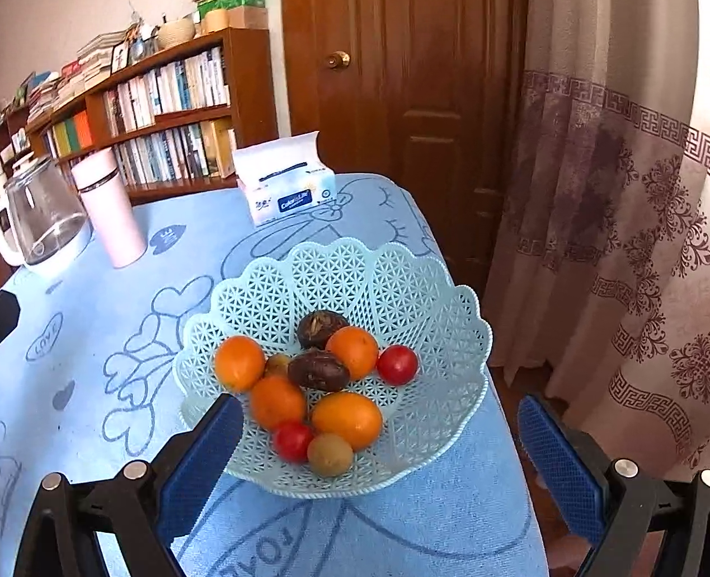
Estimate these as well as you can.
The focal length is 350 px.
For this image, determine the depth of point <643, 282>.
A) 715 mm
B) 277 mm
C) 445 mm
C)
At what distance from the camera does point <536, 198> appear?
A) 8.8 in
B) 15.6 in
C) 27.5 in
C)
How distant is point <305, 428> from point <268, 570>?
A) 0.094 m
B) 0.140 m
A)
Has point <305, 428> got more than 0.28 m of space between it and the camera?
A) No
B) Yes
A)
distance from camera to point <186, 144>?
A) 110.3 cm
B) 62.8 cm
A)
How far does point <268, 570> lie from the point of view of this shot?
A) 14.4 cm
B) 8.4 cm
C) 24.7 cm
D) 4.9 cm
A)
